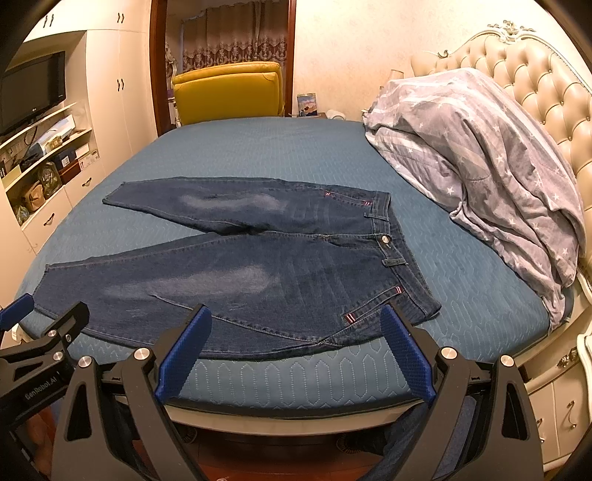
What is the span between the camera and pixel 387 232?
1.593 feet

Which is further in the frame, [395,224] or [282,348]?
[395,224]

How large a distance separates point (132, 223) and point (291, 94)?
2.163 m

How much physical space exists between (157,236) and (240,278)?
0.866ft

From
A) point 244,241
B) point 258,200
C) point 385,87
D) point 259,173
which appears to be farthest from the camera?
point 385,87

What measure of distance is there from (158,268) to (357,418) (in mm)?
459

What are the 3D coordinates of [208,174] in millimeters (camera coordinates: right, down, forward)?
(-322, -254, 750)

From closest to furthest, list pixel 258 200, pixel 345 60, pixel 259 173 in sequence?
pixel 258 200, pixel 259 173, pixel 345 60

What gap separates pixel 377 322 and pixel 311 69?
2439mm

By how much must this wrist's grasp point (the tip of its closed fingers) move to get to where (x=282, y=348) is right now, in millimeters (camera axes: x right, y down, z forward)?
(-24, 110, 169)

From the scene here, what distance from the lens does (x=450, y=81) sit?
561 millimetres

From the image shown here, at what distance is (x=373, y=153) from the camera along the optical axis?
0.980 metres

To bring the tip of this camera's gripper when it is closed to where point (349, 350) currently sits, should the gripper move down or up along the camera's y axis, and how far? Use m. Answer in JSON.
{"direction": "down", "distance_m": 0.120}

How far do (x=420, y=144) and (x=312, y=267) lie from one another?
668 millimetres

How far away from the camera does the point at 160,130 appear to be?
2193mm

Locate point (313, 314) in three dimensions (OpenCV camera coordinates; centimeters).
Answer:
(2.4, 10.8, 34.2)

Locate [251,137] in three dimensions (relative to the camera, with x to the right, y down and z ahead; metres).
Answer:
(-0.252, -0.570, 1.105)

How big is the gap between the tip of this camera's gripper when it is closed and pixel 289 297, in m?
0.239

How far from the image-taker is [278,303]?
1.166 ft

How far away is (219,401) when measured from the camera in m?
0.254

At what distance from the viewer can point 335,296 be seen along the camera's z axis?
368mm

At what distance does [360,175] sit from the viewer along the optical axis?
2.519 feet

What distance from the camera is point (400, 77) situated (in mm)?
1698

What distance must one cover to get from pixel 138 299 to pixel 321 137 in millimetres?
1127

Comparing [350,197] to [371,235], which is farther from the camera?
[350,197]

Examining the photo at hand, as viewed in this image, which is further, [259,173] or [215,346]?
[259,173]

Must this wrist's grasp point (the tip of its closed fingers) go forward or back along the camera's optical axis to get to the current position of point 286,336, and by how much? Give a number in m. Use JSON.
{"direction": "forward", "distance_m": 0.183}
